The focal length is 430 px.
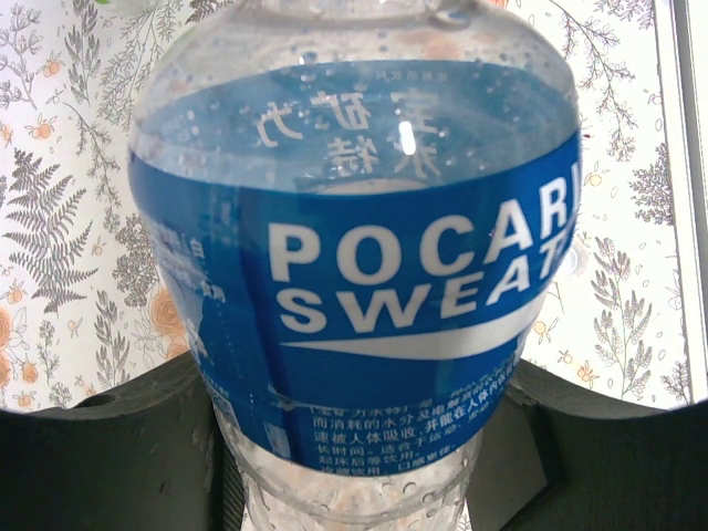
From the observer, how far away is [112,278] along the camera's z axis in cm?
37.9

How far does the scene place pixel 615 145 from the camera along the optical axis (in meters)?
0.29

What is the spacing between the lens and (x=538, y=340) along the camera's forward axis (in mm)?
301

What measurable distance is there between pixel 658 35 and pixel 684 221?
124 mm

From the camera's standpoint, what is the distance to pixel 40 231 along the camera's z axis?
39.7 centimetres

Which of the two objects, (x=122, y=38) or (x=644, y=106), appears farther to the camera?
(x=122, y=38)

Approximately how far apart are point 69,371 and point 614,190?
0.47 meters

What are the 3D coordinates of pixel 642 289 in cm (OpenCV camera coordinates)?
(19.5, 1.5, 28.6)

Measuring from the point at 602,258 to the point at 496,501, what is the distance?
256 mm

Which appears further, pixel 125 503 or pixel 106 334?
pixel 106 334

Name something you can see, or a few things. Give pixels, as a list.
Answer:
- clear bottle [354, 221]

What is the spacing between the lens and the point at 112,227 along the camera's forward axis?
0.38m

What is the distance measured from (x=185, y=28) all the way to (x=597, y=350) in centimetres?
40.8

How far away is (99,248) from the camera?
38.3 centimetres

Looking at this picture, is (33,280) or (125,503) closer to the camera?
(125,503)

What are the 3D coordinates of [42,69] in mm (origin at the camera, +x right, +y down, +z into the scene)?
(-284, -182, 397)

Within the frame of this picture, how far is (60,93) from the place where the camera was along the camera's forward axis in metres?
0.39

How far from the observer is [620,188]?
289 millimetres
